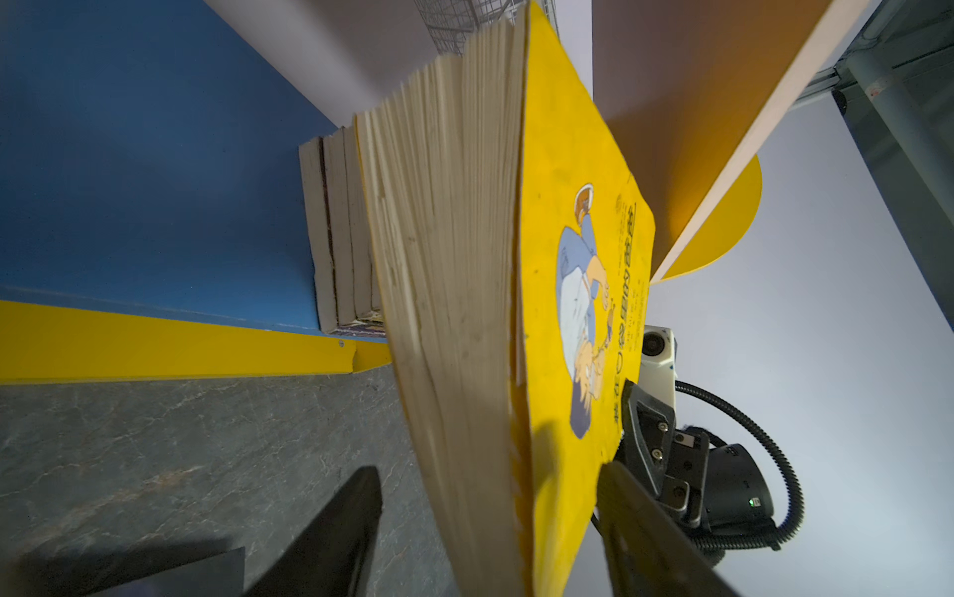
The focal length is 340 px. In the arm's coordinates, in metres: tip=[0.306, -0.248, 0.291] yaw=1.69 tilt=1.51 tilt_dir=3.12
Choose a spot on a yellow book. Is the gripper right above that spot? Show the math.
Yellow book: pixel (568, 259)
Spot straight below the gripper: (140, 566)
Offset right in the image ≈ -0.031 m (measured parallel to the ground, though from here the point appears right of the landing spot)
Offset up in the image ≈ 0.040 m
Image right, in the arm's axes = (cos(yaw), sin(yaw)) = (cos(1.69), sin(1.69)) = (-0.119, 0.993)
Image up, in the arm's axes = (-sin(yaw), cos(yaw)) = (-0.993, -0.119)
Move = offset right · image right + offset up · image up = -0.031 · (-0.119, 0.993) + 0.040 · (-0.993, -0.119) = (-0.036, -0.036) m
Goal = tip + move = (0.306, -0.248) + (-0.036, -0.036) = (0.270, -0.284) m
Distance to move = √((-0.036)² + (-0.036)²) = 0.051 m
Lined up (within 0.02 m)? 0.051 ≥ 0.02, so no
